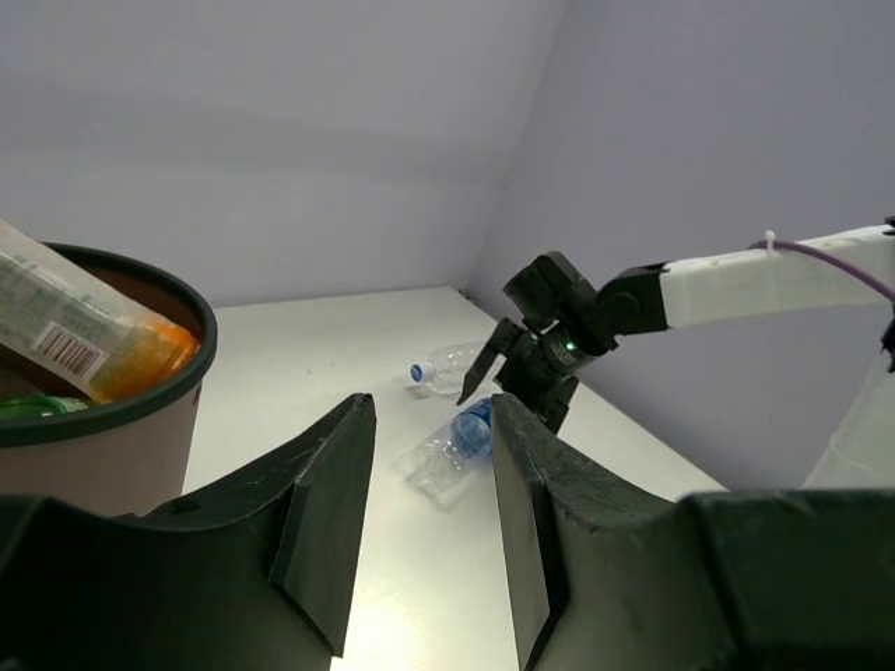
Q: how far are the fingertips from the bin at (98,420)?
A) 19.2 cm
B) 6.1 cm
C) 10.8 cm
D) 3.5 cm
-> A
